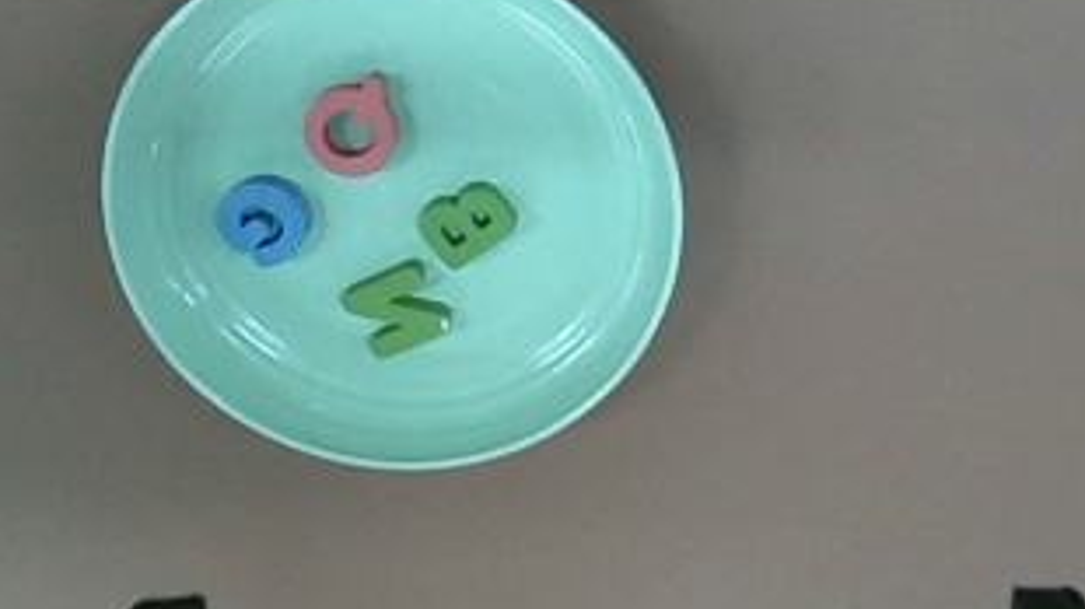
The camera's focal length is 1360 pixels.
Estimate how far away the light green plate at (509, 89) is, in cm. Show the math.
Real span ≈ 19.7 cm
Edges: (103, 203), (680, 203)
Span in the image = 680 − 103 = 577 px
Distance = focal length × real span ÷ span in the image = 1360 × 19.7 ÷ 577 = 46.4 cm
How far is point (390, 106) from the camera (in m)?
0.473
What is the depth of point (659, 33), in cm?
47.4
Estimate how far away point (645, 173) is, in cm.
47.7
